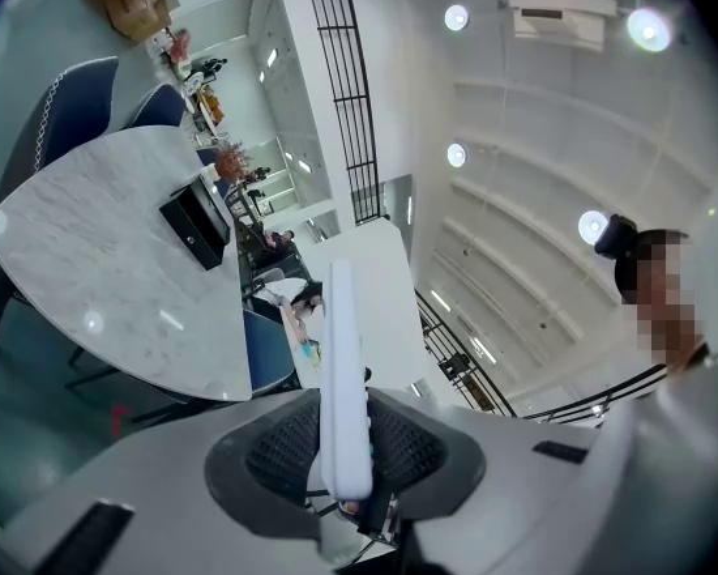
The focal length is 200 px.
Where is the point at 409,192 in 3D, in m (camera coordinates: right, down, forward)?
(1.478, -2.730, 5.366)

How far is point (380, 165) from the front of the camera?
4.263m

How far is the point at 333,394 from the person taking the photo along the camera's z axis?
0.320ft

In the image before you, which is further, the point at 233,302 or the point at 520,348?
the point at 520,348

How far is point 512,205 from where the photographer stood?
3.753m

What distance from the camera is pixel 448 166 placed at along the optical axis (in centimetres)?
472.7

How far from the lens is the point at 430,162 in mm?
4540

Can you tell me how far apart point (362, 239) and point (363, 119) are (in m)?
2.591

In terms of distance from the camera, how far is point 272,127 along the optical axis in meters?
4.363

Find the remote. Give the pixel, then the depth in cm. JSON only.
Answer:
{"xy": [345, 374], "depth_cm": 10.2}

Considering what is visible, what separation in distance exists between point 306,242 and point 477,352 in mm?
6329

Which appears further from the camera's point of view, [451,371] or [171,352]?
[451,371]

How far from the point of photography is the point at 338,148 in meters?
3.604

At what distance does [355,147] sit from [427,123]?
1848mm

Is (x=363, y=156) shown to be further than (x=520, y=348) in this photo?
No

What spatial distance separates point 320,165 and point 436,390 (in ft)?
17.666

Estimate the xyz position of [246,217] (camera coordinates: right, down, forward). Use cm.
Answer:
(-186.5, -118.6, 288.9)

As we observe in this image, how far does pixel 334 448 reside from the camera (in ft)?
0.273
